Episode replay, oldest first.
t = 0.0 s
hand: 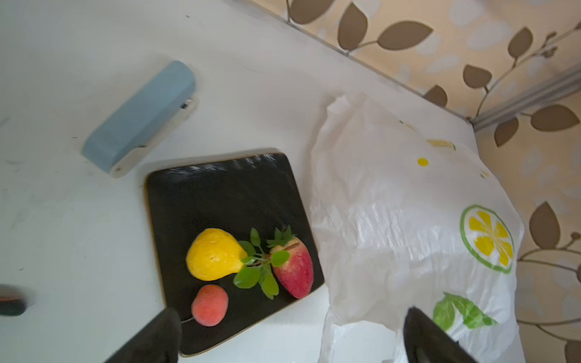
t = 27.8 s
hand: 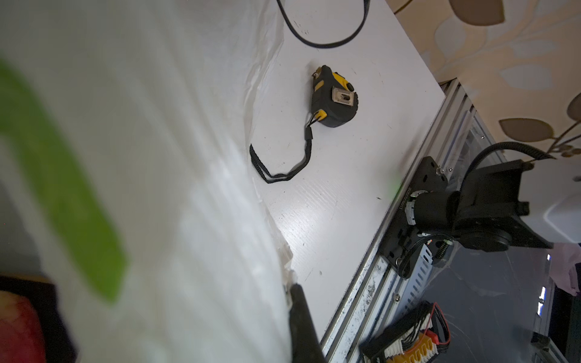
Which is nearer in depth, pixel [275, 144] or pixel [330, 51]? Pixel [275, 144].
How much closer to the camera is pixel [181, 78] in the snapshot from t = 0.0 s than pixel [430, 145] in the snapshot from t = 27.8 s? 3 inches.
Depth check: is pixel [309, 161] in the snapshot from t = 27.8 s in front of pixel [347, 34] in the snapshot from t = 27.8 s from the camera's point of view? Yes.
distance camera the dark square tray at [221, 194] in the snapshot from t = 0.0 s 13 inches.
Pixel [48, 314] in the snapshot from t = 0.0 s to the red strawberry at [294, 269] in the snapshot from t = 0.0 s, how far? 10 inches.
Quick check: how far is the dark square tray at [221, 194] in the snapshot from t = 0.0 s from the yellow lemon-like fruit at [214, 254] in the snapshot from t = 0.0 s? 4 inches.
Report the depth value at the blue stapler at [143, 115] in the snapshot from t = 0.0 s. 11 inches.
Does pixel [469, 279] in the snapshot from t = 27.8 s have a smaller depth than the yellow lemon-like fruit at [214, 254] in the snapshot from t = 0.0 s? No.
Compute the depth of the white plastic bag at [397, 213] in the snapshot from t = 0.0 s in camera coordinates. 12 inches.
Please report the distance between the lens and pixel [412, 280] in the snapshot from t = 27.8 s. 13 inches.
